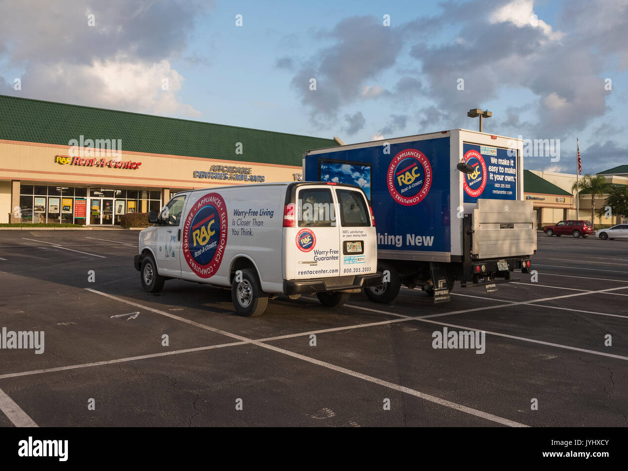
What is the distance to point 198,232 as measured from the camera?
10.2 m

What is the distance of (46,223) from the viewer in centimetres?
3976

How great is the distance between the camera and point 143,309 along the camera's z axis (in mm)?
9716

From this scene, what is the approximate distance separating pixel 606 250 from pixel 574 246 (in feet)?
9.74

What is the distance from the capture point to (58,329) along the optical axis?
7997 mm

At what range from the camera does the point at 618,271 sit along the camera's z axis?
59.0ft

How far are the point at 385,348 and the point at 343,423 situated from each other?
108 inches

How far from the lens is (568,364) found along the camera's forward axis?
21.2 feet

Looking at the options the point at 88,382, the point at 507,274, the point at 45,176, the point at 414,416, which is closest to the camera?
the point at 414,416

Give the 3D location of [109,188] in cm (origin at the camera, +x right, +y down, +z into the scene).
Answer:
(-1657, -380, 4430)

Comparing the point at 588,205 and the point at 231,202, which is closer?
the point at 231,202

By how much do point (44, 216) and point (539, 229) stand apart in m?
53.7

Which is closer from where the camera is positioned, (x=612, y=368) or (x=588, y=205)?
(x=612, y=368)

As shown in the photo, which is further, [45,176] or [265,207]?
[45,176]

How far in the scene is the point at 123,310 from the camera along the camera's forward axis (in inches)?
378

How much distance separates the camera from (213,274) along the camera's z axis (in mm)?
9795

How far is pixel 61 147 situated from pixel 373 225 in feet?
120

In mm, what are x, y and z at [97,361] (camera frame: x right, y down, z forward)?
(-2511, 1463, 6330)

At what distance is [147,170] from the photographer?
143ft

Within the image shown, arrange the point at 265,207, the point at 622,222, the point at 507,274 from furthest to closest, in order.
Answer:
1. the point at 622,222
2. the point at 507,274
3. the point at 265,207

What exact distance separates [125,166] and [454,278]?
37.3 metres

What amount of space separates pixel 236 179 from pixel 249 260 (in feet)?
132

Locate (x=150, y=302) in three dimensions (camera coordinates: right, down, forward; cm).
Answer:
(-316, 129, 1054)
